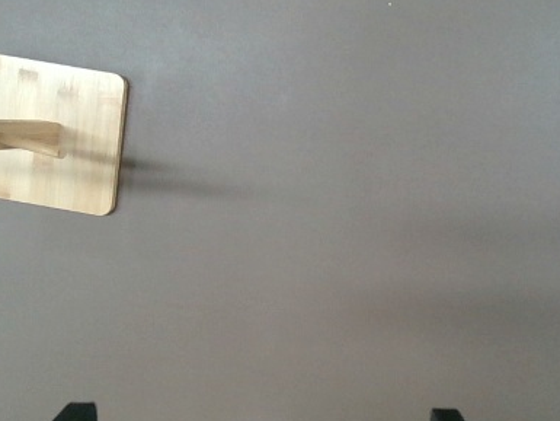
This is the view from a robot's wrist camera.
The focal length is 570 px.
Input: Give me the depth of the spot at pixel x=525, y=264. I need it in cm. A rough figure will do.
Output: 63 cm
Input: Are the camera and the spot at pixel x=98, y=35 separated by more than 87 cm?
Output: no
Input: Less than 40 cm from the camera: is that where the spot at pixel x=53, y=165 is?
Output: no
Input: Camera distance of the spot at pixel x=134, y=238 in cm? A rough figure will do.
Output: 66 cm
Input: Give an estimate of the distance between the spot at pixel x=309, y=61 and the spot at pixel x=98, y=35. I need it in cm. A rough figure will do.
Output: 23 cm
